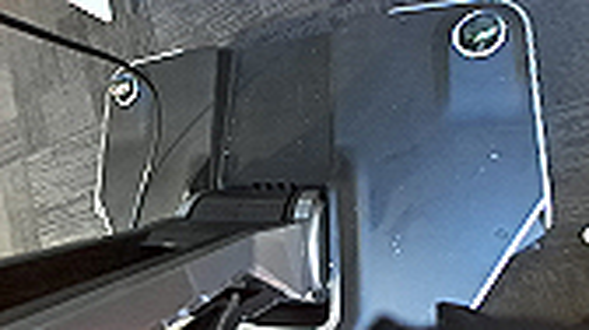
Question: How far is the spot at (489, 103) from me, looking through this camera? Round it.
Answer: 36 centimeters.

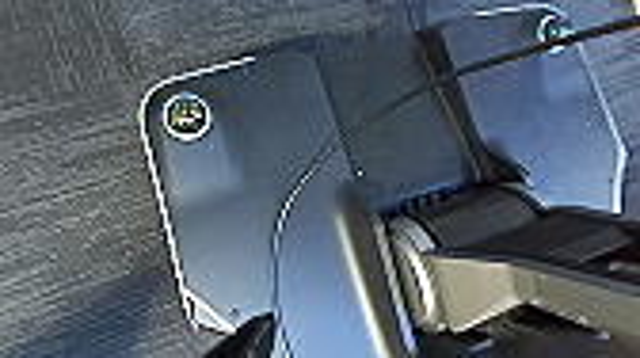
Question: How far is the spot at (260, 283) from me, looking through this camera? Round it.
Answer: 39 centimeters.

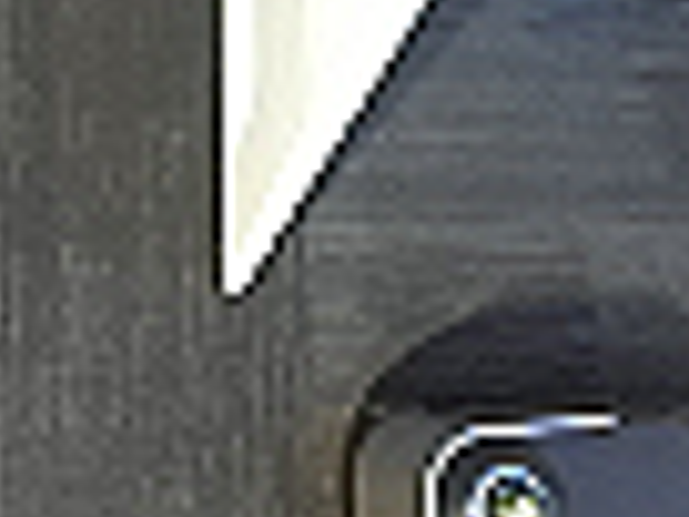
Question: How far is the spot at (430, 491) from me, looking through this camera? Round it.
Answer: 61 centimeters.

